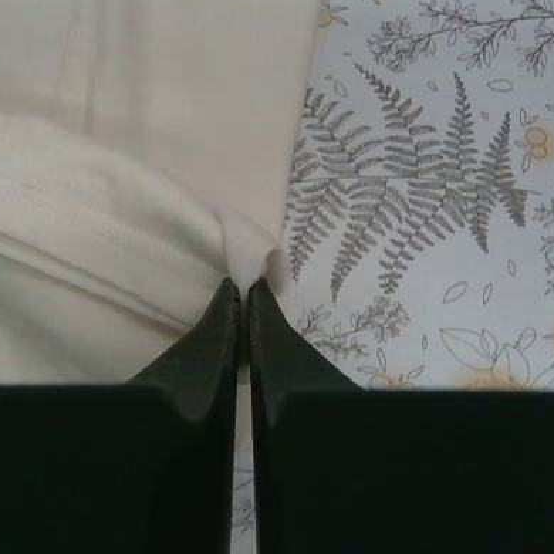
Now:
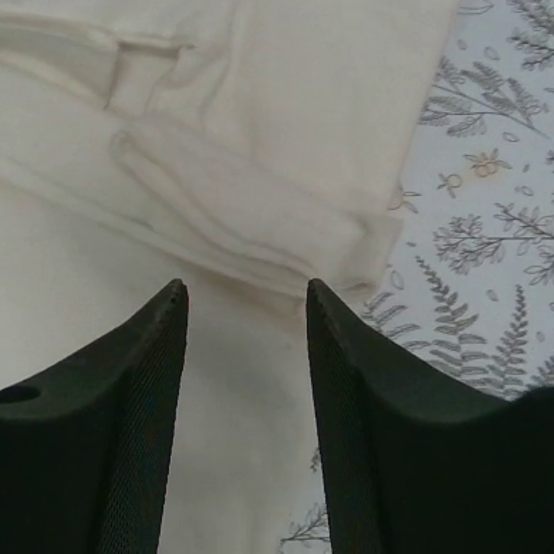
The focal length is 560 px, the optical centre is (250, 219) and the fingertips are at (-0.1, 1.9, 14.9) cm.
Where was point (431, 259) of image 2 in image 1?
[368, 64]
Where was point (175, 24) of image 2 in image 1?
out of view
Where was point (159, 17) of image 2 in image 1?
out of view
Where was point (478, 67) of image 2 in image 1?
out of view
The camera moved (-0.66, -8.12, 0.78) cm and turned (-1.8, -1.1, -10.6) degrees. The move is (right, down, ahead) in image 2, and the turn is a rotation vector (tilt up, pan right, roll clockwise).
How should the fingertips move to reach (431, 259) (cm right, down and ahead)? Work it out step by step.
Match in image 1: (368, 64)
Lens distortion: small
Corrected for the turn = (368, 64) rotated by (1.8, 1.1, 10.6) degrees = (409, 70)
Disparity in y = 70 - 259 = -189 px
Pixels from centre = 70 - 219 = -149 px
Depth = (focal length * move down - pixels from centre * move ahead) / disparity = (560 * (-8.12) - (-149) * 0.78) / (-189) = (-4547.2 - (-116.22)) / (-189) = -4430.98 / (-189) = 23.4 cm
Right of the camera = (x - centre x) * depth / focal length = (431 - 250) * 23.4 / 560 = 7.6 cm
Down from the camera = (y - centre y) * depth / focal length = (259 - 219) * 23.4 / 560 = 1.7 cm
Offset = (right, down, depth) - fingertips = (7.6, 1.7, 23.4) - (-0.1, 1.9, 14.9) = (7.7, -0.2, 8.5) cm
Between the fingers? no
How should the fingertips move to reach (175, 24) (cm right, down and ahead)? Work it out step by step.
Match in image 1: out of view, so can't triangulate
Depth ≈ 23.4 cm
Right of the camera = (x - centre x) * depth / focal length = (175 - 250) * 23.4 / 560 = -3.1 cm
Down from the camera = (y - centre y) * depth / focal length = (24 - 219) * 23.4 / 560 = -8.1 cm
Offset = (right, down, depth) - fingertips = (-3.1, -8.1, 23.4) - (-0.1, 1.9, 14.9) = (-3.0, -10.0, 8.5) cm
Between the fingers? no
